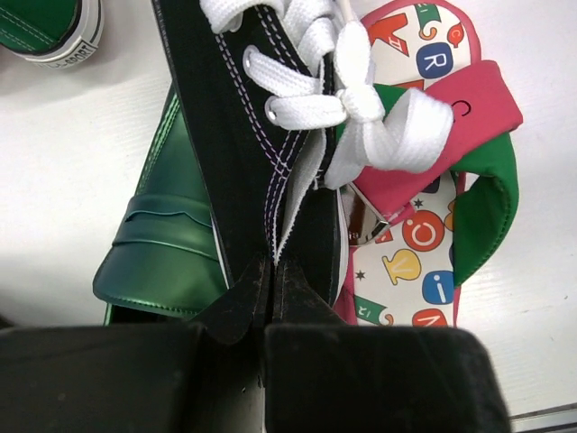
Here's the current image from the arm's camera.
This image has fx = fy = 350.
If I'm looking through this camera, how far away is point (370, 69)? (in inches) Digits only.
4.0
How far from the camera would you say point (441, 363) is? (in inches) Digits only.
1.2
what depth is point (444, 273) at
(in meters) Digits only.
0.221
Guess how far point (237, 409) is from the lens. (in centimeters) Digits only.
6.1
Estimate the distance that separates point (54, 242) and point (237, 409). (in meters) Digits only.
0.280
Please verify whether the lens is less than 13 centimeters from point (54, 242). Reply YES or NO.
NO
